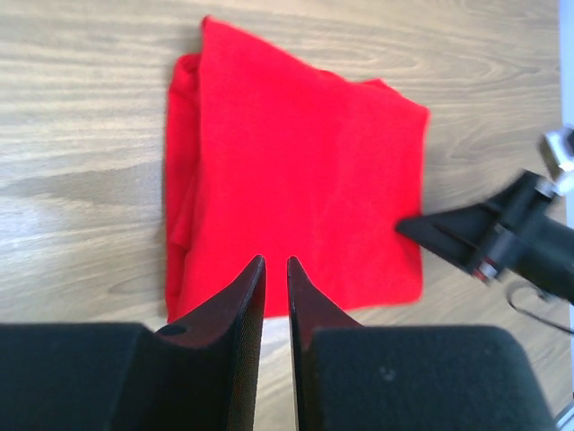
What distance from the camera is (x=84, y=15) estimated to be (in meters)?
0.22

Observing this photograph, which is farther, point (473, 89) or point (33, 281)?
point (473, 89)

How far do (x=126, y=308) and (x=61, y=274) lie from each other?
4.6 centimetres

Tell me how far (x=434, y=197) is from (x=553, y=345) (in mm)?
402

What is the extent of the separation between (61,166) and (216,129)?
0.332 feet

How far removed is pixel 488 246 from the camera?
0.972 ft

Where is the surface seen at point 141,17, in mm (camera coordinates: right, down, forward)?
(-102, -139, 239)

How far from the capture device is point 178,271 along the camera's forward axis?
24.9 cm

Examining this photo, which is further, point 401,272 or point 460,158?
point 460,158

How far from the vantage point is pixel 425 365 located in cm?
3.1

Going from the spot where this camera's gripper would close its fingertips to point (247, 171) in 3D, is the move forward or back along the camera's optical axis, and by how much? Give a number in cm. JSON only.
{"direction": "forward", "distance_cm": 11.5}

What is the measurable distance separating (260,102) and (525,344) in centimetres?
54.1

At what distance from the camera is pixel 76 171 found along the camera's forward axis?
222mm

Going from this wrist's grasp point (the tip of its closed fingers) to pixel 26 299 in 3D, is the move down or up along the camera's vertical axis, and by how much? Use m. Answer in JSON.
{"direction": "down", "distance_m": 0.030}

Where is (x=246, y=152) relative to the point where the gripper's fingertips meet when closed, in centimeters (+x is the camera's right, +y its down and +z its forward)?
(-2.6, -6.9, 11.4)

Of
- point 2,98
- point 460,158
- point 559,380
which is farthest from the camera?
point 559,380

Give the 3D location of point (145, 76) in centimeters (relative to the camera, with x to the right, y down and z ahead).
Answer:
(-10.0, -9.9, 24.2)

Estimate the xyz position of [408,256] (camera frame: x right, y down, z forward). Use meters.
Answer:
(0.121, 0.037, 0.356)

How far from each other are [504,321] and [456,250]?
0.27 meters

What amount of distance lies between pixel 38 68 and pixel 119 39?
0.05 meters

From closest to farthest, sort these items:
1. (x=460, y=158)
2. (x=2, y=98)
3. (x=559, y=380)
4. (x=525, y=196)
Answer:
(x=2, y=98) → (x=525, y=196) → (x=460, y=158) → (x=559, y=380)

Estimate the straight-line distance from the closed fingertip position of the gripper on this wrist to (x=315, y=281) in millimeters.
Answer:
155

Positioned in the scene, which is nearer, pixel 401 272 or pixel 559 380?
pixel 401 272

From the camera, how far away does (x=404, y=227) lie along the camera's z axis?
13.58 inches

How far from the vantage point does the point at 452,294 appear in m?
0.43

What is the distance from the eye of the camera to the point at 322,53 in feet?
1.04

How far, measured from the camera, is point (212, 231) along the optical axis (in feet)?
0.80
